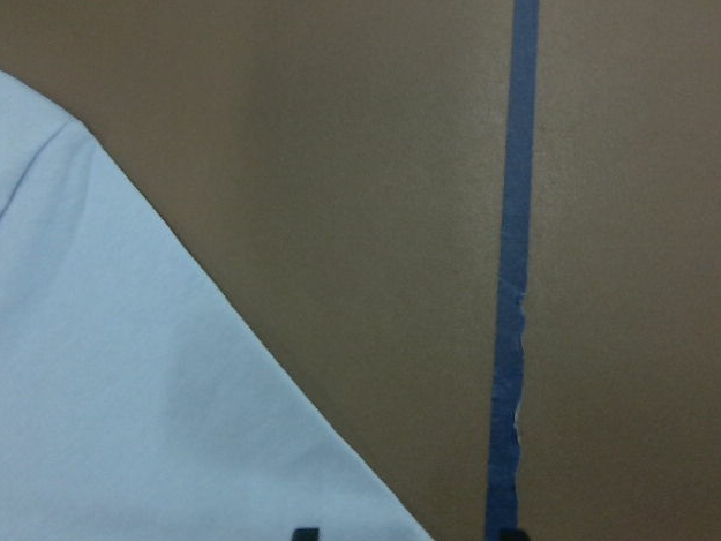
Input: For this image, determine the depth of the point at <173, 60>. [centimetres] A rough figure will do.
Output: 23
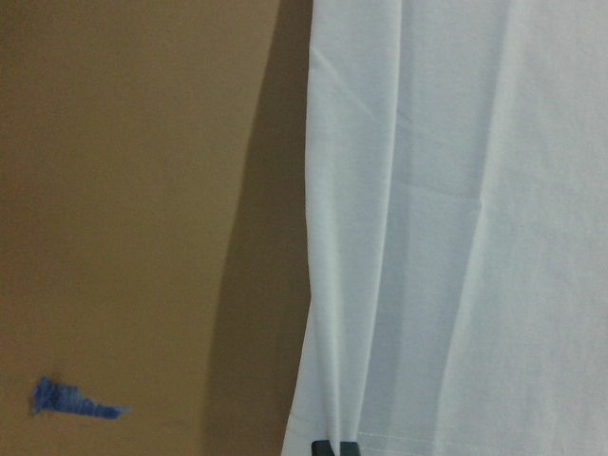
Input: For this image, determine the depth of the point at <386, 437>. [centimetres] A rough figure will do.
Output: 23
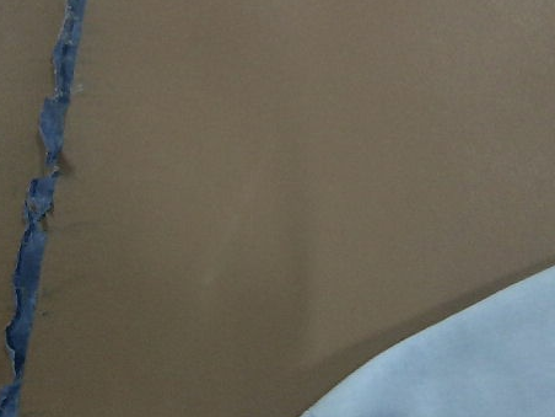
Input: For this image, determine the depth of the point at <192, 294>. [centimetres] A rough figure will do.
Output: 20
